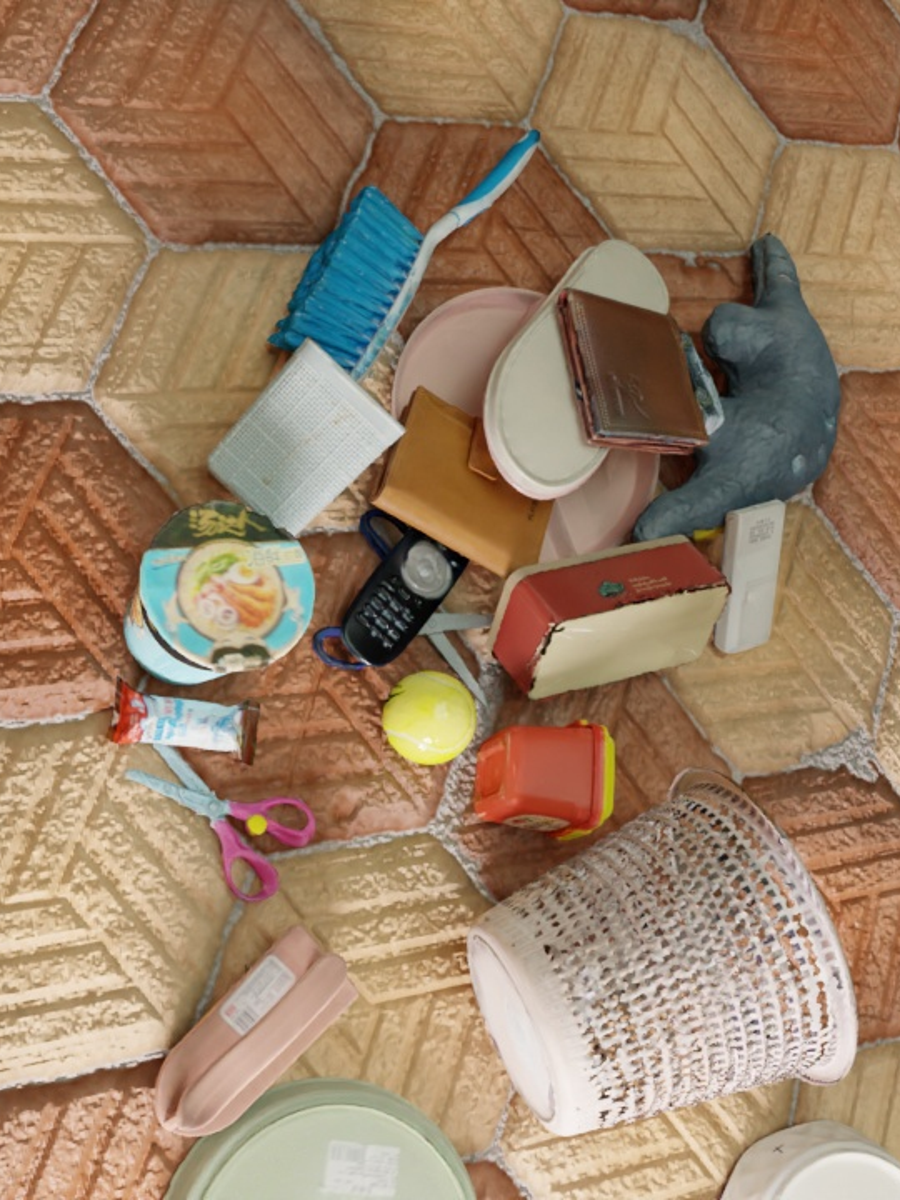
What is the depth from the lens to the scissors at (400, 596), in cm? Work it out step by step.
Opposite edges: (313, 635), (483, 703)
Physical span across the view: about 13.3 cm
Span in pixels = sqrt((483 - 313)^2 + (703 - 635)^2) = 183 px
Focal length: about 1530 px
Depth = focal length * physical span / span in pixels = 1530 * 13.3 / 183 = 111.2 cm
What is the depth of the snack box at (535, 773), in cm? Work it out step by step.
Opposite edges: (474, 780), (614, 780)
Physical span across the view: about 9.9 cm
Span in pixels = 614 - 474 = 140 px
Depth = focal length * physical span / span in pixels = 1530 * 9.9 / 140 = 108.2 cm
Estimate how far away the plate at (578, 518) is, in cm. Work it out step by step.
Opposite edges: (421, 321), (631, 529)
Physical span across the view: about 22.8 cm
Span in pixels = sqrt((631 - 421)^2 + (529 - 321)^2) = 296 px
Depth = focal length * physical span / span in pixels = 1530 * 22.8 / 296 = 117.9 cm
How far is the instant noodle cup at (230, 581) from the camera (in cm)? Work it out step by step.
Opposite edges: (127, 606), (314, 606)
Physical span across the view: about 12.0 cm
Span in pixels = 314 - 127 = 187 px
Depth = focal length * physical span / span in pixels = 1530 * 12.0 / 187 = 98.2 cm
